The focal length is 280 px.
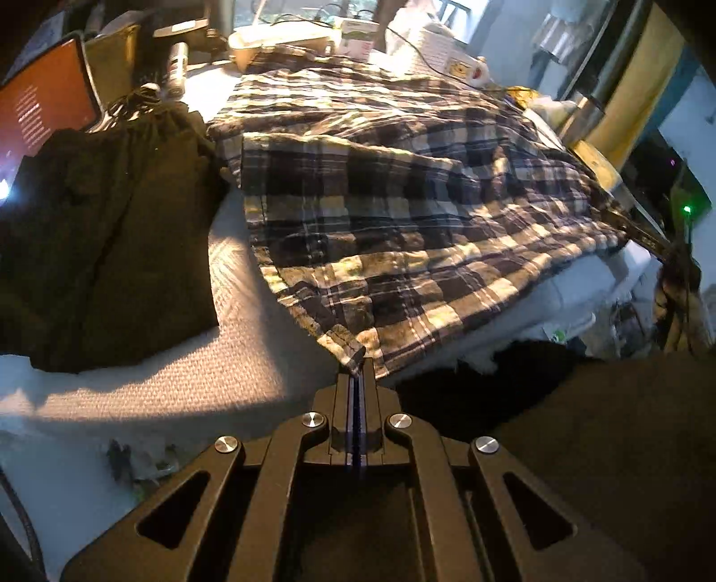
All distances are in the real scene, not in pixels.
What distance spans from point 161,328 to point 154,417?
42 mm

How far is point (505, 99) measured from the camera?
0.448 metres

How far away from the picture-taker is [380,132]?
7.15 inches

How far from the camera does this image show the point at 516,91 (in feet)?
1.436

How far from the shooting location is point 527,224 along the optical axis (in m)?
0.201

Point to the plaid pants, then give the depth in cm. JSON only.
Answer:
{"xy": [403, 193], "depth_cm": 17.3}

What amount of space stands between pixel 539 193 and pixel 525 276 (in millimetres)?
157

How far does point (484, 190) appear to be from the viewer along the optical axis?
21.1cm

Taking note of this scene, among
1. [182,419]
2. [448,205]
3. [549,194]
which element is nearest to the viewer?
[182,419]

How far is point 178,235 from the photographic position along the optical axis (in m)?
0.121

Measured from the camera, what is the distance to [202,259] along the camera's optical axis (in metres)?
0.129

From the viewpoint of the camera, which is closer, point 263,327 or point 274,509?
point 274,509

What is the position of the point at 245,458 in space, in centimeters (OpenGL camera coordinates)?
(-3.1, -4.5, -6.2)

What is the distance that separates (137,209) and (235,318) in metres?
0.086

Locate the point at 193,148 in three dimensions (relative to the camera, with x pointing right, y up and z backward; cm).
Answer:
(-11.3, 10.2, -14.5)

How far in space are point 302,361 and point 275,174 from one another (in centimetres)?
9.5

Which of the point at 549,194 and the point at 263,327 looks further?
the point at 549,194

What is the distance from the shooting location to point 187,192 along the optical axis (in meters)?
0.132
